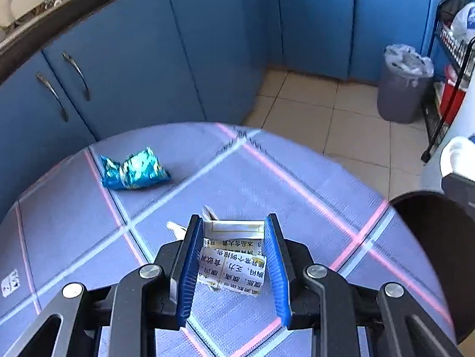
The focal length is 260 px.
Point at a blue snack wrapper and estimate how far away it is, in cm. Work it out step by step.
Position in the image: (132, 175)
Edge pixels: (131, 154), (138, 189)
Apparent size = √((138 - 131)² + (189 - 154)²) = 36 px
Physical size ≈ 3.9 cm
Distance from the camera = focal length · physical size / apparent size = 260 · 3.9 / 36 = 28.2 cm
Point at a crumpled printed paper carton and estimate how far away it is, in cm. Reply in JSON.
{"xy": [234, 262], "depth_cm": 12.2}
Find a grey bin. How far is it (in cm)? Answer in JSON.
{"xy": [404, 88], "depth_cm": 91.0}
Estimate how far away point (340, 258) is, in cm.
19.6
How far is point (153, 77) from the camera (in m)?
0.606
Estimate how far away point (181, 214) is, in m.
0.248
